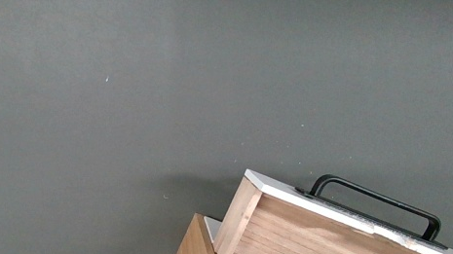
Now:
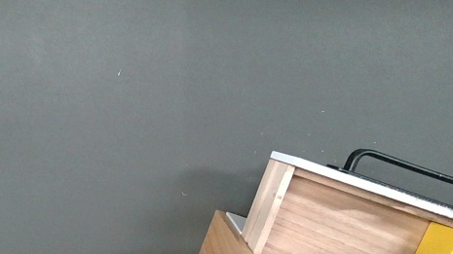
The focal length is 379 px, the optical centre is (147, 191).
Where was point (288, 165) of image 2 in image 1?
[257, 189]
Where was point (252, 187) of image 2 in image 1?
[230, 194]
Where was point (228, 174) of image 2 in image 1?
[208, 181]
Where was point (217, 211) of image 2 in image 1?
[196, 215]
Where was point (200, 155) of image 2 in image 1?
[182, 161]
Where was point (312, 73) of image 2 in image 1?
[294, 88]
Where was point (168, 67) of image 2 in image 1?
[154, 76]
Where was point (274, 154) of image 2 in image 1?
[247, 172]
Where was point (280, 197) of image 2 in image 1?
[247, 217]
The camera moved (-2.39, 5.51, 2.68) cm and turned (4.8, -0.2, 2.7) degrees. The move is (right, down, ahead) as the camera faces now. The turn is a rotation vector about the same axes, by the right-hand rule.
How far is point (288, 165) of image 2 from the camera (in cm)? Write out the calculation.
Match in image 1: (257, 189)
Lens distortion: small
Corrected for the turn = (257, 189) rotated by (-4.8, 0.2, -2.7) degrees = (259, 216)
Shift in y = 216 − 165 = 51 px
Pixels from centre = 216 − 191 = 25 px
Depth = (focal length × move down − pixels from centre × move ahead) ÷ shift = (379 × 5.51 − 25 × 2.68) ÷ 51 = (2088.29 − 67) ÷ 51 = 2021.29 ÷ 51 = 39.6 cm
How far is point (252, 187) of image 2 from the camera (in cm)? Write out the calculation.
Match in image 1: (230, 194)
Lens distortion: small
Corrected for the turn = (230, 194) rotated by (-4.8, 0.2, -2.7) degrees = (233, 222)
Shift in y = 222 − 187 = 35 px
Pixels from centre = 222 − 191 = 31 px
Depth = (focal length × move down − pixels from centre × move ahead) ÷ shift = (379 × 5.51 − 31 × 2.68) ÷ 35 = (2088.29 − 83.08) ÷ 35 = 2005.21 ÷ 35 = 57.3 cm
